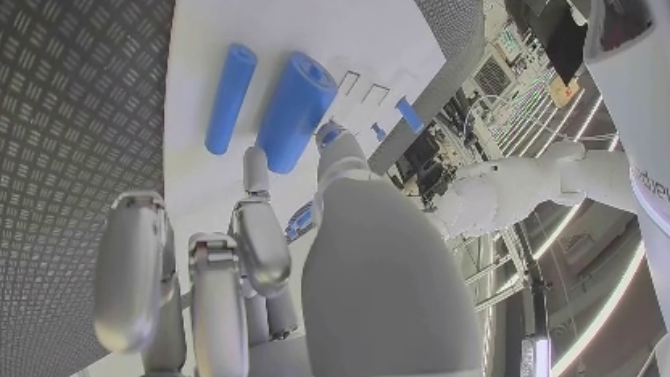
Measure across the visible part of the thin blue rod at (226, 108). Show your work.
Real size ≈ 5.0 cm
Opposite edges: (213, 153), (245, 47)
Size in the image = √((245 − 213)² + (153 − 47)²) = 111 px
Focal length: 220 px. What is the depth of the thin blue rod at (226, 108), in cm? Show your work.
Distance from the camera = focal length × real size / size in the image = 220 × 5.0 / 111 = 9.9 cm
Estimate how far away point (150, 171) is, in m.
0.115
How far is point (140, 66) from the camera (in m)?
0.071
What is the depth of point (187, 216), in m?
0.171
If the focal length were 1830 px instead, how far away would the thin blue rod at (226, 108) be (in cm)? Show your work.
Distance from the camera = focal length × real size / size in the image = 1830 × 5.0 / 111 = 82.4 cm
